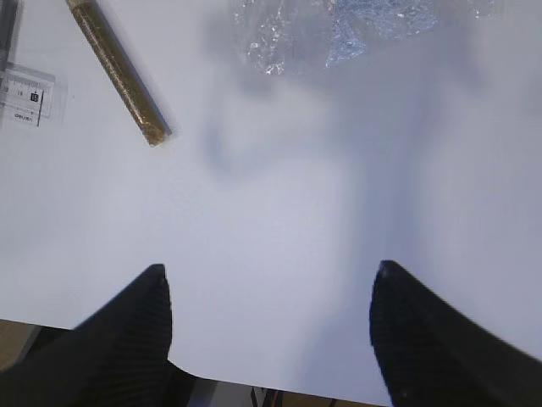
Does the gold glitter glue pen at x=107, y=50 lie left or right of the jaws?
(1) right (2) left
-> 2
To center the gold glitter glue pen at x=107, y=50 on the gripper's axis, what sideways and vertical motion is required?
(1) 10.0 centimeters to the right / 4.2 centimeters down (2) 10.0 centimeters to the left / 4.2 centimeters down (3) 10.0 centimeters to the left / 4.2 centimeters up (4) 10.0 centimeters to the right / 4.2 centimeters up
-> 3
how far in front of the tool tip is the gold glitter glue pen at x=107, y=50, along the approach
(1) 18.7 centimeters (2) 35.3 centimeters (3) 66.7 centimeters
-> 1
